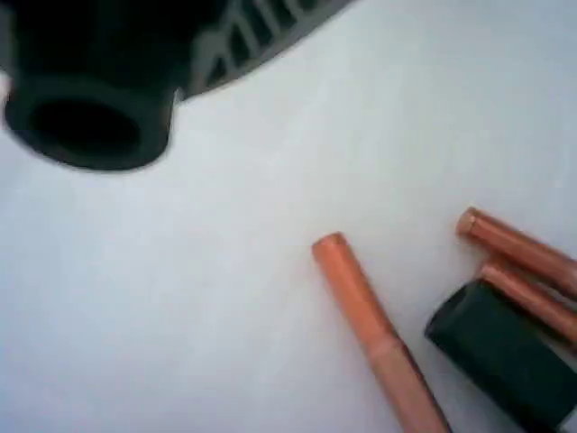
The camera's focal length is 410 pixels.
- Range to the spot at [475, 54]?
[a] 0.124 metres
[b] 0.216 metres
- [b] 0.216 metres
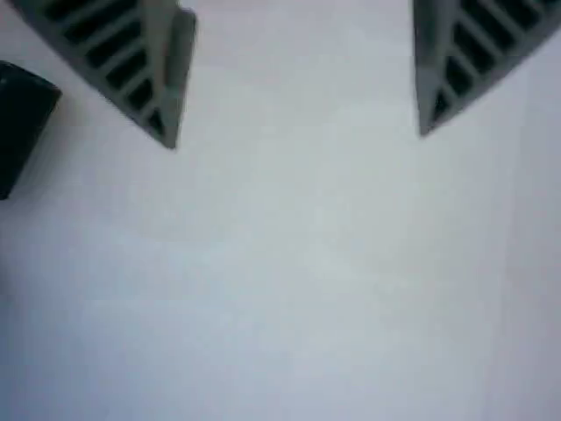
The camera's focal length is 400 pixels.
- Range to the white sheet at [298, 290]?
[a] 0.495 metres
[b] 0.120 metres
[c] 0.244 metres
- [c] 0.244 metres
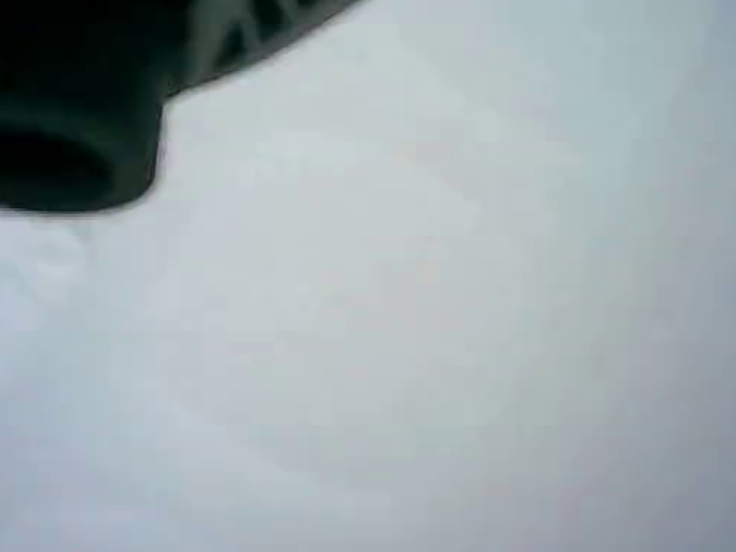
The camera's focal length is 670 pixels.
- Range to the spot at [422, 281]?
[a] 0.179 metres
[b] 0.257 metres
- [b] 0.257 metres
